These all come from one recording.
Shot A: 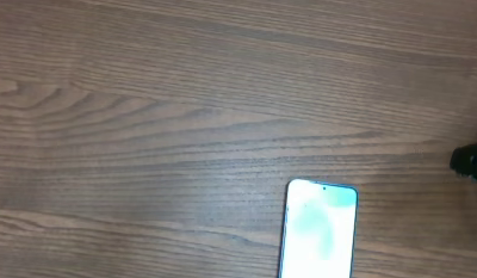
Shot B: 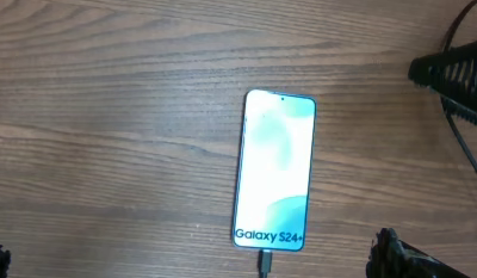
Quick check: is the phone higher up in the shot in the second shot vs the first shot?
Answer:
yes
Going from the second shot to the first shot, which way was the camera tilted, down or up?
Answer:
up
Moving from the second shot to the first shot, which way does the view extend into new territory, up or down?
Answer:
up
